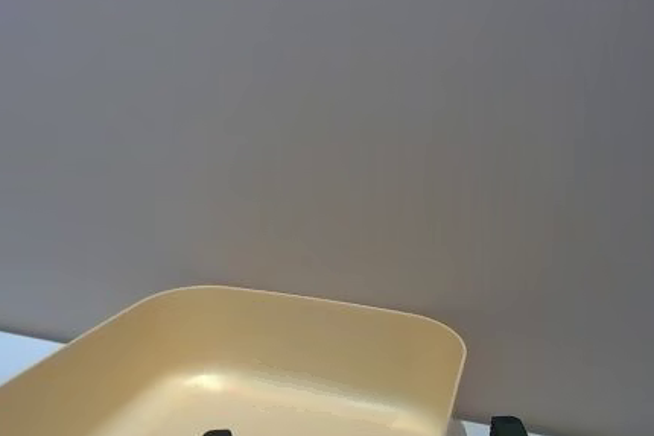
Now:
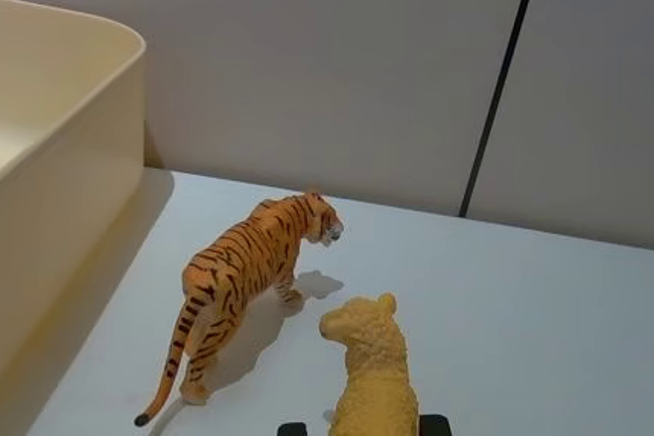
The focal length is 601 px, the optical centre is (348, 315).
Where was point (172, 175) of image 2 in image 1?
[463, 425]
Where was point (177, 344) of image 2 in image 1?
out of view
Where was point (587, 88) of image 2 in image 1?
out of view
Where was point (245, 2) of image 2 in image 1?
[533, 305]
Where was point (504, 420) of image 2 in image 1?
out of view
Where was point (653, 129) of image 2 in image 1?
out of view
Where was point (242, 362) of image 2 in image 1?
out of view
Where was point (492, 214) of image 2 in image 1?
out of view
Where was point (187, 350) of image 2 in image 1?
out of view
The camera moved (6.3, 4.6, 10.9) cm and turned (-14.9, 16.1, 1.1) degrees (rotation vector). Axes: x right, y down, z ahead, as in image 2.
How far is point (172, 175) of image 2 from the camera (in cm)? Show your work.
Match in image 1: (463, 425)
Lens distortion: small
Without the rotation = (463, 425) rotated by (14.9, -16.1, -1.1) degrees = (292, 265)
Disparity in x = 292 - 172 = 120 px
Pixels from centre = 292 - 348 = -56 px
Depth = (focal length × move right - pixels from centre × move ahead) / disparity = (601 × 6.3 - (-56) × 10.9) / 120 = (3786.3 - (-610.4)) / 120 = 4396.7 / 120 = 36.6 cm
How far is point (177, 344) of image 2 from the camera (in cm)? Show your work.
Match in image 1: out of view, so can't triangulate
Estimated depth ≈ 21.1 cm
